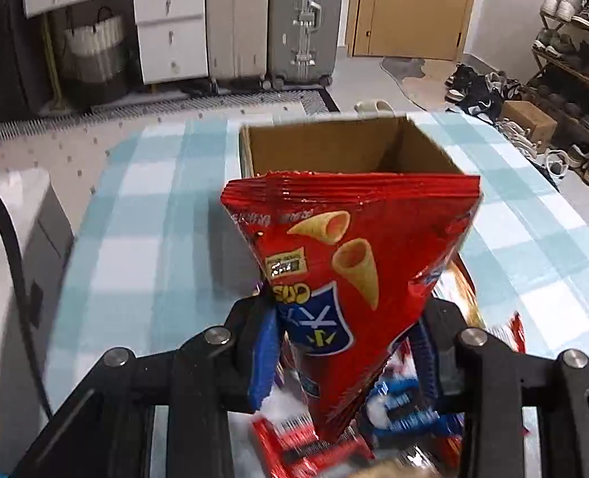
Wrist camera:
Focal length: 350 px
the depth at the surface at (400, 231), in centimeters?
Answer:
8.7 cm
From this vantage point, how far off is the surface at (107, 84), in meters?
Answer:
1.774 m
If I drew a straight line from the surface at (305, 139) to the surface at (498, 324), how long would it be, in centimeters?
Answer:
34.8 cm
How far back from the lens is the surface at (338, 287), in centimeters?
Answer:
9.1 cm
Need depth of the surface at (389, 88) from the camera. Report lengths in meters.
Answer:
2.144 m
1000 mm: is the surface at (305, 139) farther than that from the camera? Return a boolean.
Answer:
false
